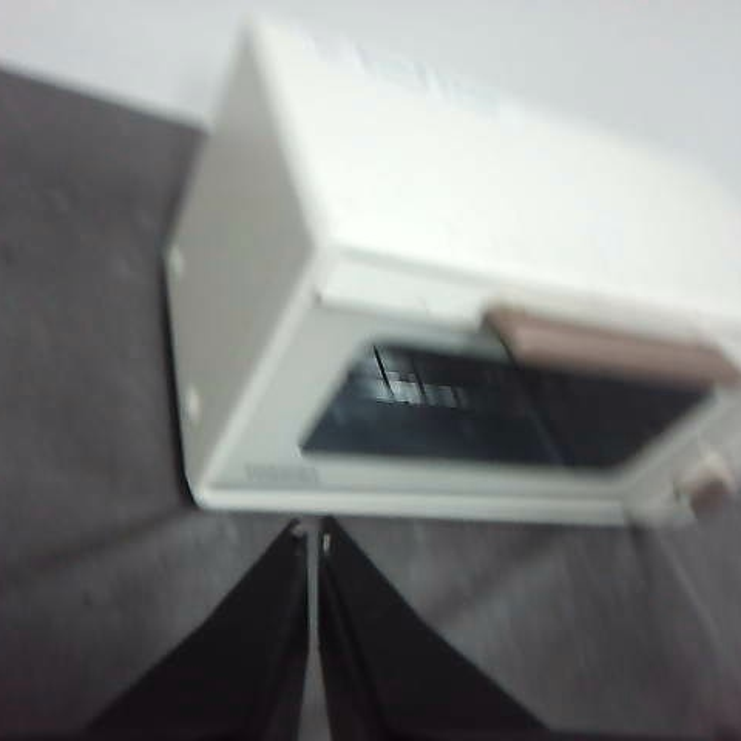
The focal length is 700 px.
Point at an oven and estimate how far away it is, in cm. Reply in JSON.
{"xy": [459, 324], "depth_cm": 29.6}
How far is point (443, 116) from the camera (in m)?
0.372
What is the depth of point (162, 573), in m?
0.360
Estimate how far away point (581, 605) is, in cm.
45.5
